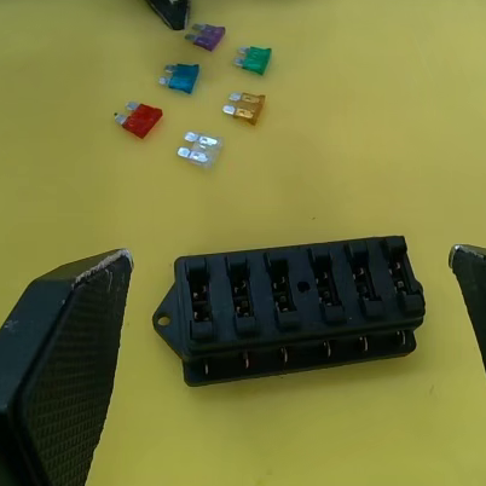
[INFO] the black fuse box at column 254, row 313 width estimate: 4.5 centimeters
